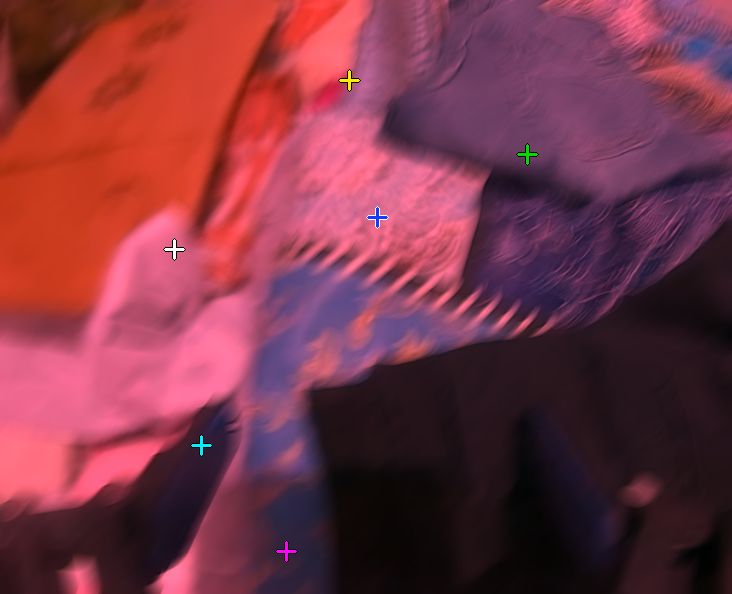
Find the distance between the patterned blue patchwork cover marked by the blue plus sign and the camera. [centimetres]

Approx. 17.6 cm.

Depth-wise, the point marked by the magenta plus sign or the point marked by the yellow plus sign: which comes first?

The point marked by the magenta plus sign.

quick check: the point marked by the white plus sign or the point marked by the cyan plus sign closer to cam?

The point marked by the cyan plus sign.

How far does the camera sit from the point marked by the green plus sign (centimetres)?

Approx. 21.1 cm.

